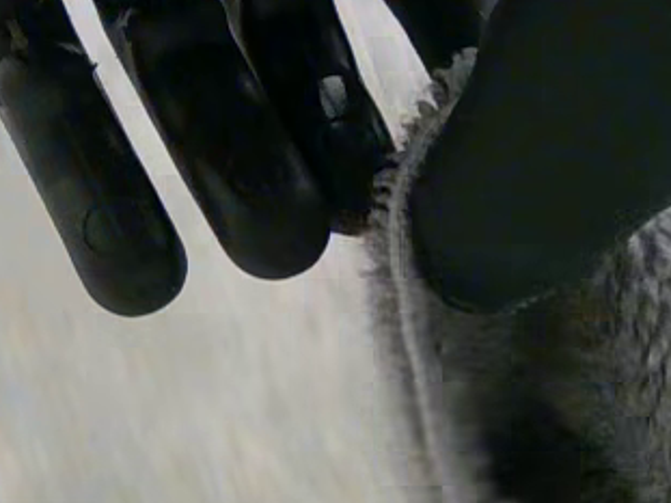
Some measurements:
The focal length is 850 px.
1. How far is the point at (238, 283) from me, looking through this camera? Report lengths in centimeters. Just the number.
59.7
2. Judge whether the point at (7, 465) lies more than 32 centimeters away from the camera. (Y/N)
Y
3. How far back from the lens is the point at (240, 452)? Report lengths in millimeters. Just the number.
556
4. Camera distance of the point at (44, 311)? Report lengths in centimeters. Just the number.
57.5
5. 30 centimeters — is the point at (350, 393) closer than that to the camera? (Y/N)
N
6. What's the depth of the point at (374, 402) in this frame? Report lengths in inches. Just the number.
22.8
